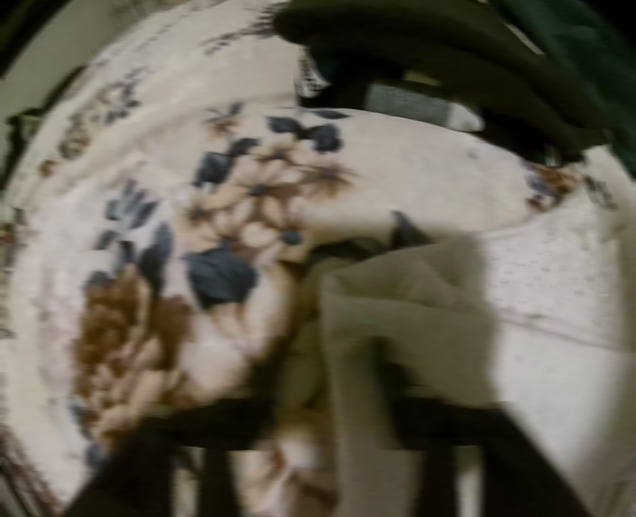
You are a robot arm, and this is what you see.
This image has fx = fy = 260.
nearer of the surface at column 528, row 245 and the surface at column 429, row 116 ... the surface at column 528, row 245
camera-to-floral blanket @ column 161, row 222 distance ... 180 mm
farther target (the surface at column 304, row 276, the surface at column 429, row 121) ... the surface at column 429, row 121
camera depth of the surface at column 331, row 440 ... 128 mm
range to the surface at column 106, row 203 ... 190 mm
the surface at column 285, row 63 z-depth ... 230 mm
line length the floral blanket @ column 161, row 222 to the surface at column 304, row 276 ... 123 mm
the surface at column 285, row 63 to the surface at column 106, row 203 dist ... 234 mm
